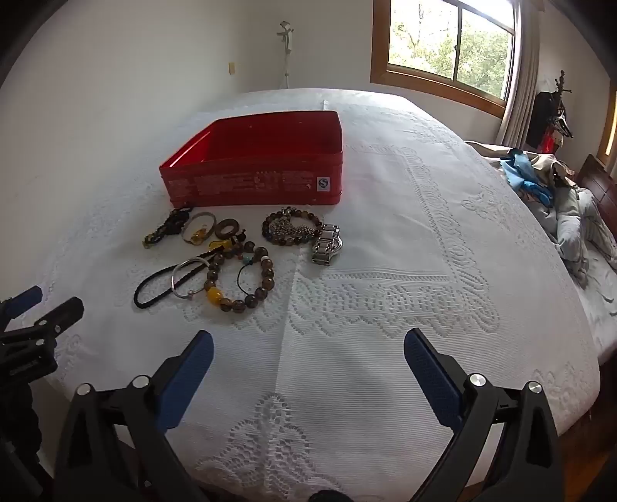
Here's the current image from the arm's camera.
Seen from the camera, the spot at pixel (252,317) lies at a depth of 191 millimetres.
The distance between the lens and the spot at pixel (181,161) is 316 millimetres.
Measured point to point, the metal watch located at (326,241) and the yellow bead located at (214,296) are 117 millimetres apart.
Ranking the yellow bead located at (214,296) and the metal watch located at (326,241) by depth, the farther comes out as the metal watch.
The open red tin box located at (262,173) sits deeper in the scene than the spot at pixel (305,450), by 141 millimetres.
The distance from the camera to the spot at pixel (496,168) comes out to 1010 millimetres.
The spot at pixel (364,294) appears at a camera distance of 202 millimetres.
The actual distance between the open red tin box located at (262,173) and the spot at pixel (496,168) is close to 1489 millimetres.
